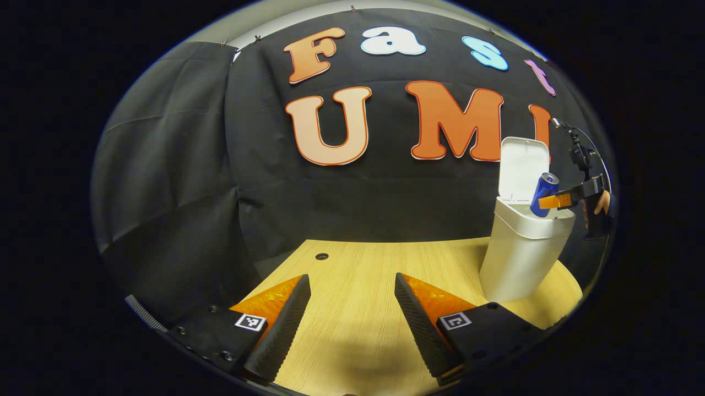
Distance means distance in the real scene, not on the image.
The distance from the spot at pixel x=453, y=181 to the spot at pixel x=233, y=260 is 0.955 m.
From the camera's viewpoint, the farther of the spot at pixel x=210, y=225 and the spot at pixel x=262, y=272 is the spot at pixel x=262, y=272.
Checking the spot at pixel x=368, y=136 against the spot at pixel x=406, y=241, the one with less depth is the spot at pixel x=368, y=136.
